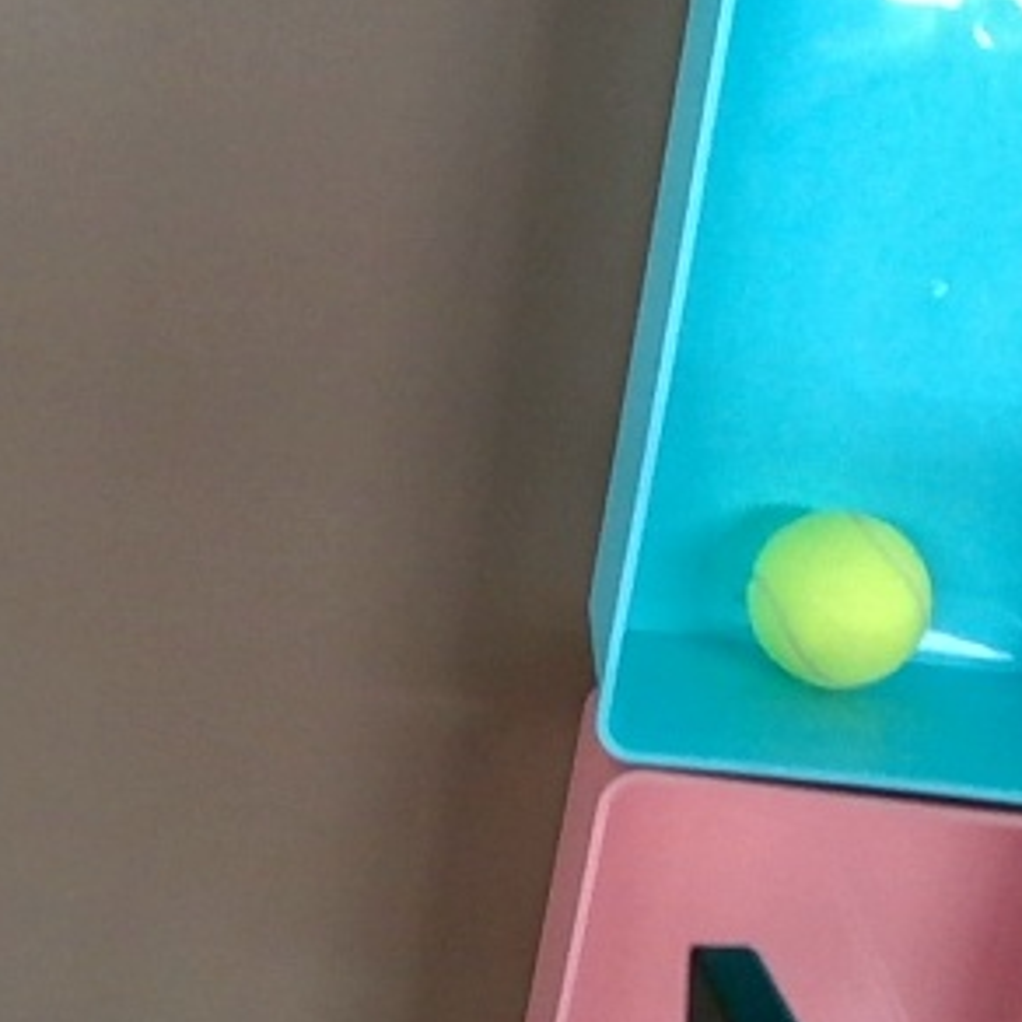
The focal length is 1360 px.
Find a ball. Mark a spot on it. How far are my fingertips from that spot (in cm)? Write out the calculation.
Where the fingertips would meet: pixel (300, 974), depth ≈ 16.4 cm
Ball: pixel (838, 589), depth ≈ 49.1 cm
Ahead = object depth − fingertip depth = 49.1 − 16.4 = 32.7 cm
Right of the fingertips ≈ 17.4 cm
Down from the fingertips ≈ -2.0 cm
Straight-line distance = √(ahead² + right² + down²) = √(32.7² + 17.4² + (-2.0)²) = 37.1 cm
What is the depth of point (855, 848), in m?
0.579
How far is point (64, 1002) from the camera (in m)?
0.606
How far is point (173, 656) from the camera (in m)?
0.560
